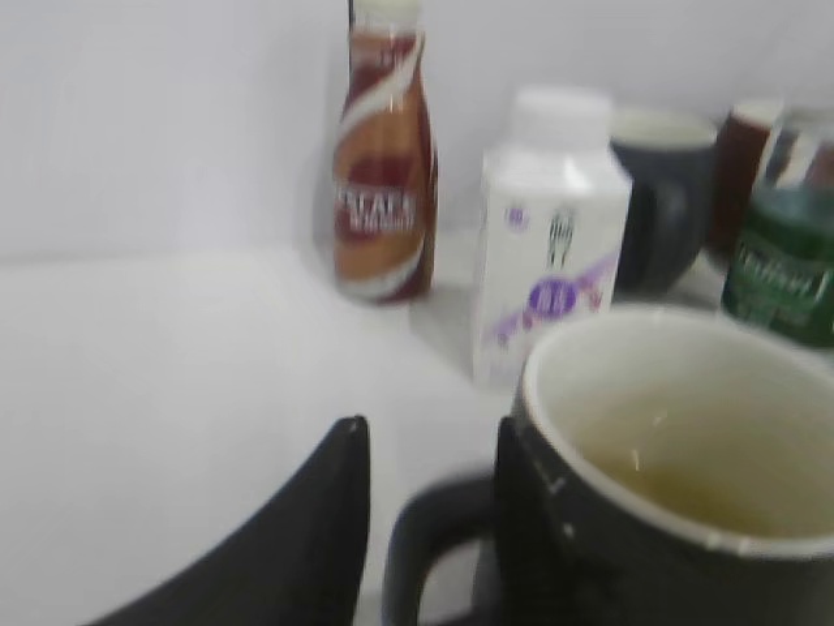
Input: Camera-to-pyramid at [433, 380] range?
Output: I don't see the pyramid anywhere in the frame.
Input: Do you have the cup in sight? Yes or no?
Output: Yes.
